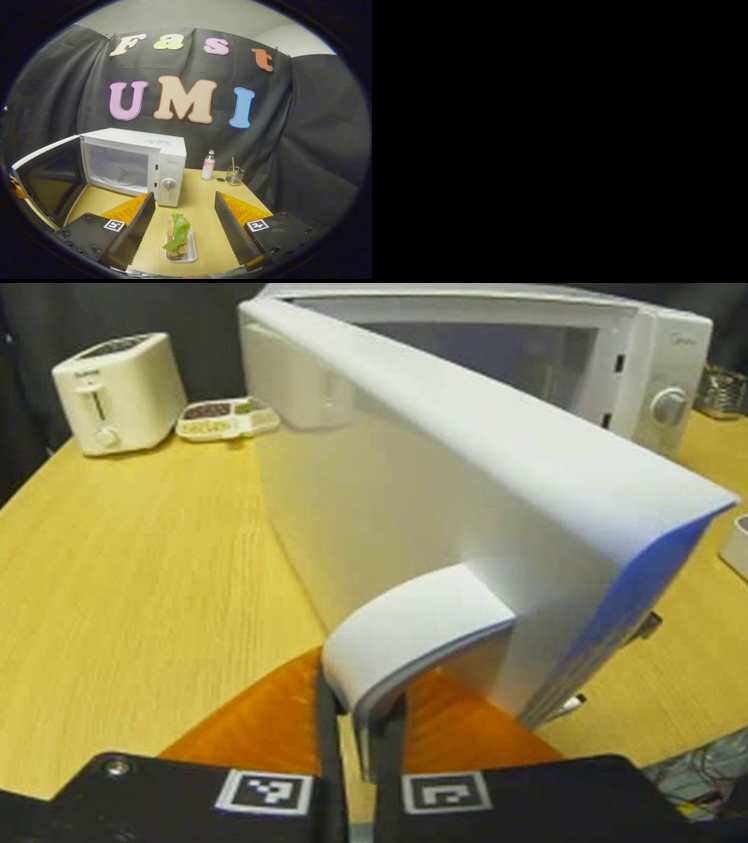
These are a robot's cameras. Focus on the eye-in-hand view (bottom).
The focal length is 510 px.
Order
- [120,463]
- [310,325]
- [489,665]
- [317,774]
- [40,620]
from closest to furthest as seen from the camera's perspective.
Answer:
[317,774], [489,665], [310,325], [40,620], [120,463]

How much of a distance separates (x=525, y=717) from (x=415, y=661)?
3.9 cm

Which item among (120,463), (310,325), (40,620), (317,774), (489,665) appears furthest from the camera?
(120,463)

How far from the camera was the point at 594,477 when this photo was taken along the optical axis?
9.1 cm

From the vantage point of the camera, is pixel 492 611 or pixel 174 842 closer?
pixel 174 842

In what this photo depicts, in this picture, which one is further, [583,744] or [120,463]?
[120,463]

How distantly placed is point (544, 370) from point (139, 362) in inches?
17.97

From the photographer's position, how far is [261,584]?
0.375 m

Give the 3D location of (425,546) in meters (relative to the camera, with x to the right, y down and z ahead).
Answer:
(0.015, -0.005, 0.143)

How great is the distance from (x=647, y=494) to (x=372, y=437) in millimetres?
93

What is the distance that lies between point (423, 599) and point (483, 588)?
0.015 meters

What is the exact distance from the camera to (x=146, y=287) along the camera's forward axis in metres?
0.595

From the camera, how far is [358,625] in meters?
0.123

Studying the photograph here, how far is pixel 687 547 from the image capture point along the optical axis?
0.089 metres

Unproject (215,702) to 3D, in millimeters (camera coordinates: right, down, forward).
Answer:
(-93, 97, 281)

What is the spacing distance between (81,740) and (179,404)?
569mm

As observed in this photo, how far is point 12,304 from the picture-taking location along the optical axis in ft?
1.761

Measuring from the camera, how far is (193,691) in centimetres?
28.6

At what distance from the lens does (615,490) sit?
0.088 meters

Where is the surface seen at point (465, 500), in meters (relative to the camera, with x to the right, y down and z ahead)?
(0.022, -0.016, 0.116)

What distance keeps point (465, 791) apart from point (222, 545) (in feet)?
1.220

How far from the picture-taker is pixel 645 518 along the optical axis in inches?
3.15

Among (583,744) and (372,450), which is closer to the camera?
(372,450)
